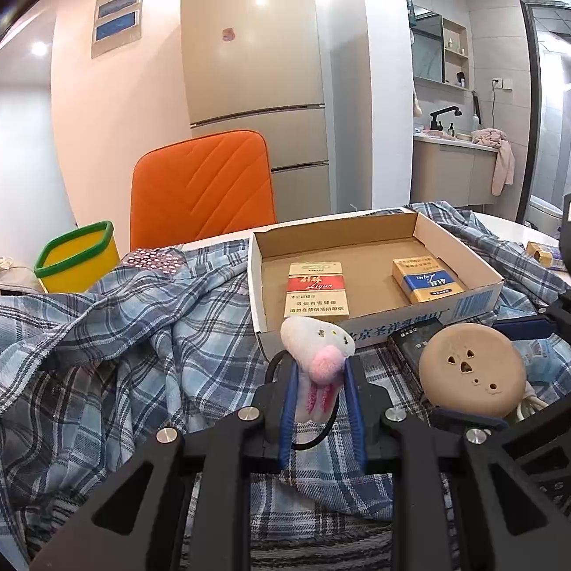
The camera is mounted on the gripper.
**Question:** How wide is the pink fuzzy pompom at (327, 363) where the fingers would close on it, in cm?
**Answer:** 1.7 centimetres

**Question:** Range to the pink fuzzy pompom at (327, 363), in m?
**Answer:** 0.111 metres

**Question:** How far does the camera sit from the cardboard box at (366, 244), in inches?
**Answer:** 14.5 inches

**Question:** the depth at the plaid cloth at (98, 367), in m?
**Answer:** 0.183 metres

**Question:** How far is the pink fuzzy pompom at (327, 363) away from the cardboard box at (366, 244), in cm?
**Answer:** 28.3 centimetres

